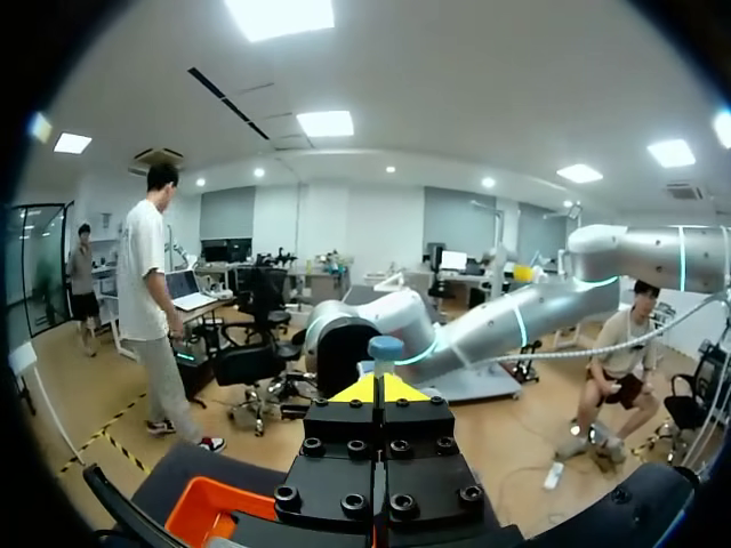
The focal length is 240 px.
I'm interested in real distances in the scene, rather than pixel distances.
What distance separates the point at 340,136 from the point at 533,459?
3.825 metres

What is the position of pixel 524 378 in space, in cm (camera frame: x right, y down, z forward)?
(148.6, 93.7, 198.9)

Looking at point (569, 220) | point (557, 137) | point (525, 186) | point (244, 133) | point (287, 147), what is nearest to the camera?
point (557, 137)

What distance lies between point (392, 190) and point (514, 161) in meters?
2.533

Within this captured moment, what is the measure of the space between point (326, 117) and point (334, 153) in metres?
0.989

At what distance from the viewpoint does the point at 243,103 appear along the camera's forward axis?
5.231 ft

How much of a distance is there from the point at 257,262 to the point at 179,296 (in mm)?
3133

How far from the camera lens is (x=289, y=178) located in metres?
4.319

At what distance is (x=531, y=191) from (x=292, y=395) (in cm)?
514.9

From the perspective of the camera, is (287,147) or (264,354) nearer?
(264,354)

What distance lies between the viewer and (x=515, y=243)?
16.581 feet

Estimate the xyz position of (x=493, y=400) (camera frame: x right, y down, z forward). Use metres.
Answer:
(1.003, 0.986, 1.746)

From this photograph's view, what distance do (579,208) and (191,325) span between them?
19.232 feet

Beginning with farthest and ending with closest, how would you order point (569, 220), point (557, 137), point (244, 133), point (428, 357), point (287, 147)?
point (569, 220) > point (287, 147) > point (244, 133) > point (557, 137) > point (428, 357)

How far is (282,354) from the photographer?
5.522 feet

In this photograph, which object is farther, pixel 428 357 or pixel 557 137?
pixel 557 137

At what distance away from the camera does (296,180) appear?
176.59 inches

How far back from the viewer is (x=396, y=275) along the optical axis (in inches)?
98.54

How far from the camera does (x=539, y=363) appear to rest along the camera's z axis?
2.345m

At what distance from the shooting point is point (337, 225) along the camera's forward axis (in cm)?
465.3

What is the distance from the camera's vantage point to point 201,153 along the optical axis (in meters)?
2.513

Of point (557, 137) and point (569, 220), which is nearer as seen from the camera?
point (557, 137)

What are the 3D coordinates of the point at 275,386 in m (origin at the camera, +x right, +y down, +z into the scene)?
(-0.860, 0.858, 1.810)
